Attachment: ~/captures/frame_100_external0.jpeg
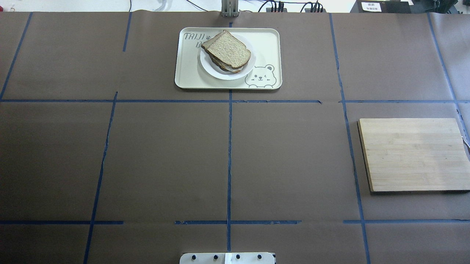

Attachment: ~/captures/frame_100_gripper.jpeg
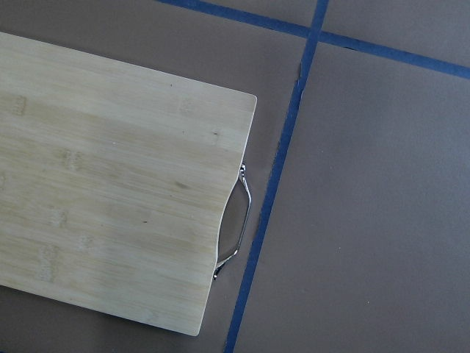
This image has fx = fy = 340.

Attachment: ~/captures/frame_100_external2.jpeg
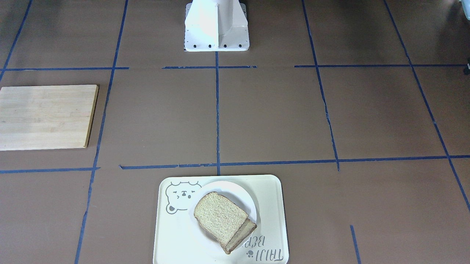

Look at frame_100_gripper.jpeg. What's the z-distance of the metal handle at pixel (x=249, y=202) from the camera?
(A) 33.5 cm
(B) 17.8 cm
(A)
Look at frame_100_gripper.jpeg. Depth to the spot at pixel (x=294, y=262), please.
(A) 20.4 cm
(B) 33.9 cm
(B)
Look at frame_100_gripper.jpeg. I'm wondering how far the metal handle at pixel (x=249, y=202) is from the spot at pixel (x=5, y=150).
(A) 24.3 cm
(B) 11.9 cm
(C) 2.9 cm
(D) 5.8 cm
(A)
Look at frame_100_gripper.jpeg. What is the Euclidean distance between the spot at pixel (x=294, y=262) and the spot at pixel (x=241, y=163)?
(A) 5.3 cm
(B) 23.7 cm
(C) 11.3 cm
(C)
